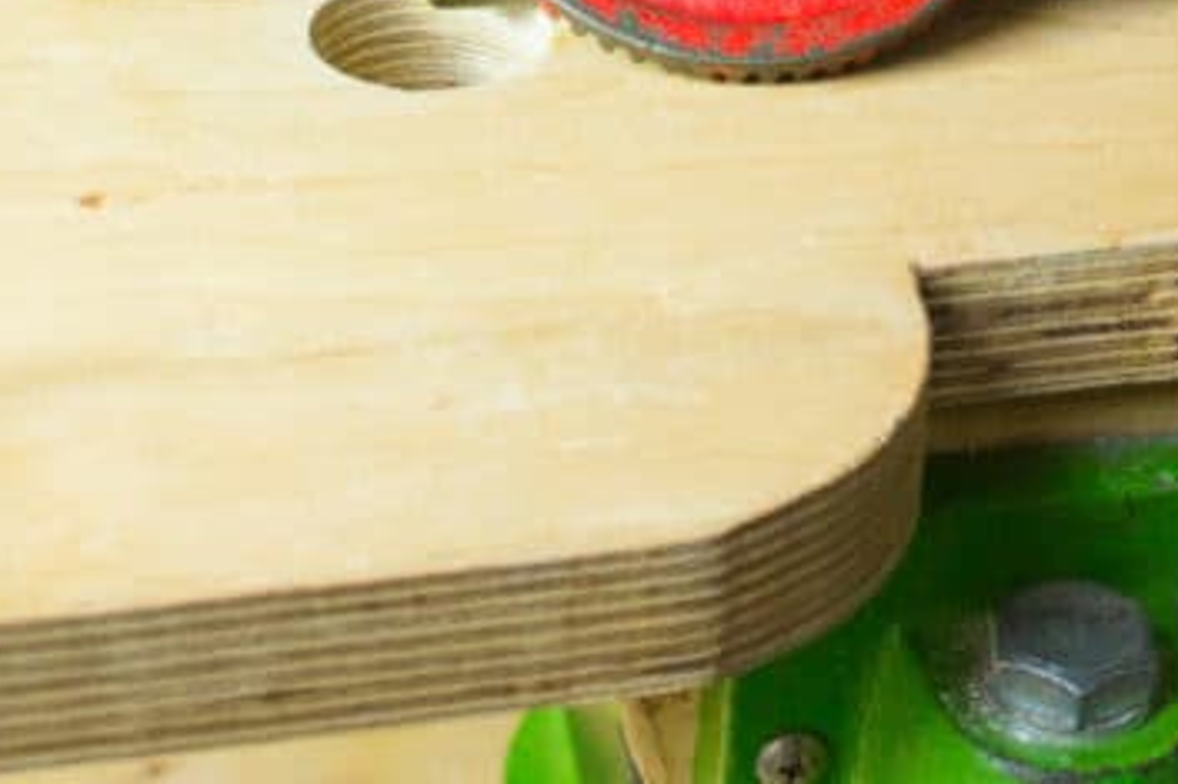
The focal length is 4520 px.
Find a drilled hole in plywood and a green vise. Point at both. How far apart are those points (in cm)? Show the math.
Drilled hole in plywood: at (425, 38), depth ≈ 78.7 cm
Green vise: at (1042, 632), depth ≈ 74.5 cm
Offset across the image ≈ 14.2 cm
Depth offset = 78.7 - 74.5 = 4.2 cm
Distance = √(offset across the image² + depth offset²) = √(14.2² + 4.2²) = 14.8 cm
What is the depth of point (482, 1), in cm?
77.4
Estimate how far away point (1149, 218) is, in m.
0.723
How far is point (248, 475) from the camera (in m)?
0.662
